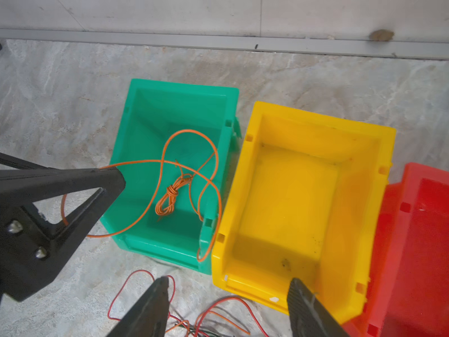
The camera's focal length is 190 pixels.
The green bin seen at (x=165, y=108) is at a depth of 23.8 centimeters.
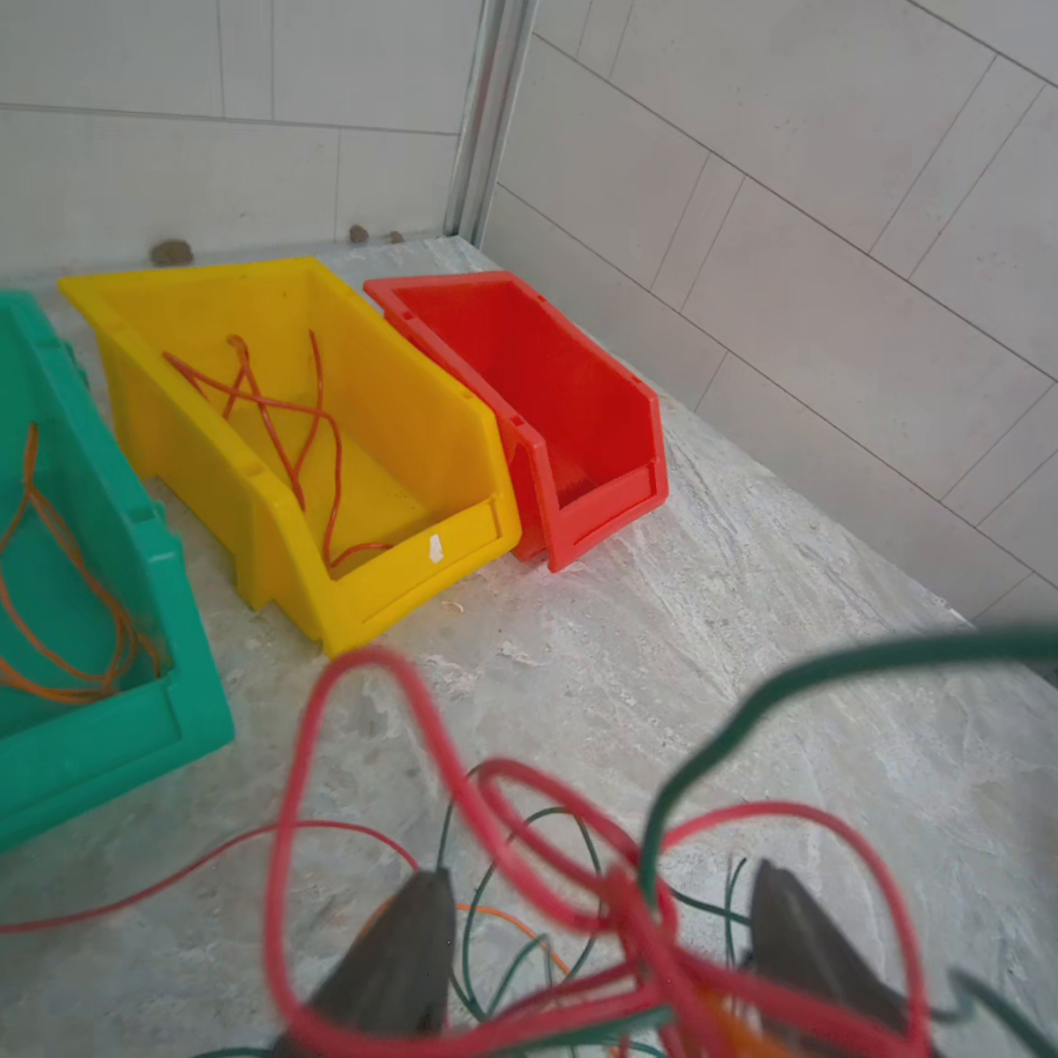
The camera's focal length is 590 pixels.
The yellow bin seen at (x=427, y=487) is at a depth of 32.9 centimeters.
